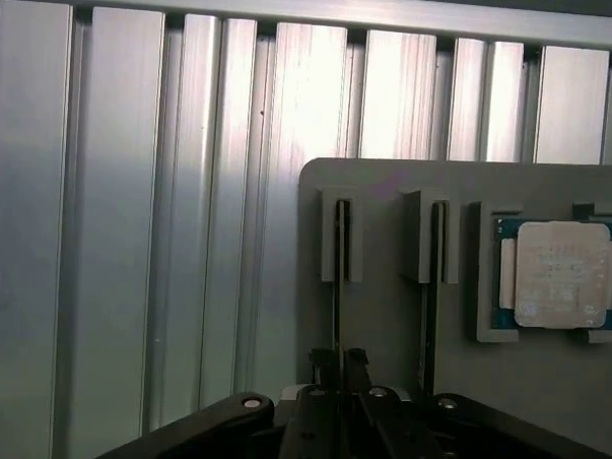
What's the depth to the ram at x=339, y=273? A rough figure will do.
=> about 15 centimeters
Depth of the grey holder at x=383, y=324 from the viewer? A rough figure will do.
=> about 17 centimeters
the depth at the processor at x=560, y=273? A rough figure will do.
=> about 16 centimeters
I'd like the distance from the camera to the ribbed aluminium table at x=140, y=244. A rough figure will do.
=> about 17 centimeters
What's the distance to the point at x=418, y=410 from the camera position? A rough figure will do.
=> about 10 centimeters
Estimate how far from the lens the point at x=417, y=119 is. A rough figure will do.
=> about 18 centimeters
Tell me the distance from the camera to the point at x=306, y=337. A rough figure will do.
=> about 17 centimeters
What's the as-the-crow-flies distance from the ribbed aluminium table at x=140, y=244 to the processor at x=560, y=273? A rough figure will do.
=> about 18 centimeters
